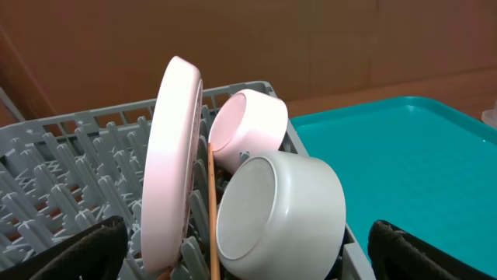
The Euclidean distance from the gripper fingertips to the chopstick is 12cm.
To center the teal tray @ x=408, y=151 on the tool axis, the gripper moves 24cm right and 11cm down.
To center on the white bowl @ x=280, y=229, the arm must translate right.
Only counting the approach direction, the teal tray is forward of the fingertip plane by 26cm.
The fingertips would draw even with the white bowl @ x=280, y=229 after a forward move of 5cm.
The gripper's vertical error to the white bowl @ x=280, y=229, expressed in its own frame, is 5cm down.
